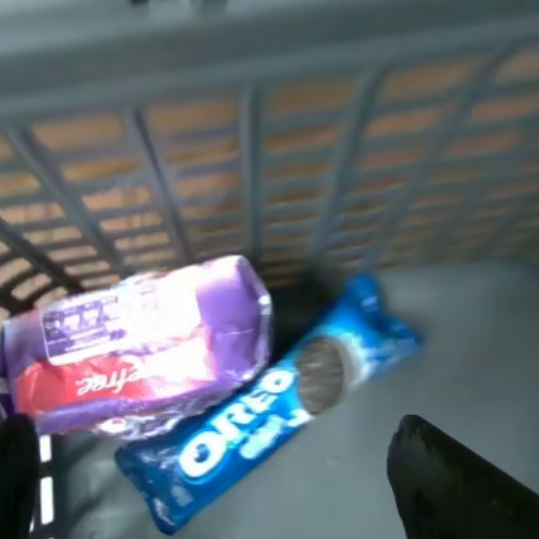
<question>Left/right offset of the blue biscuit packet @ (276, 404) with respect to the end effector? Use m. Return JSON. Use signs: + is right.</question>
<answer>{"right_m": 0.04}</answer>
<question>What is the distance between the camera and the blue biscuit packet @ (276, 404)? Use m. Return JSON.</question>
<answer>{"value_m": 0.30}</answer>
